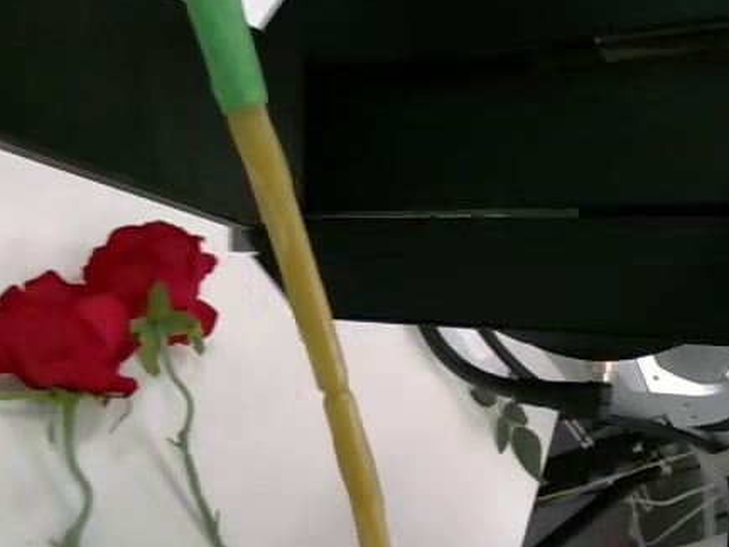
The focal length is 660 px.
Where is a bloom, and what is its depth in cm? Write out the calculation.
Pixel: (48, 330)
Opposite edges: (48, 388), (82, 288)
Size in the image = √((82 - 48)² + (388 - 288)²) = 106 px
Physical size ≈ 5.8 cm
Distance = focal length · physical size / size in the image = 660 · 5.8 / 106 = 36.1 cm
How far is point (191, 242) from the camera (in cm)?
44.3
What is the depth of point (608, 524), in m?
3.002
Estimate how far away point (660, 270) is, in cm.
9.7
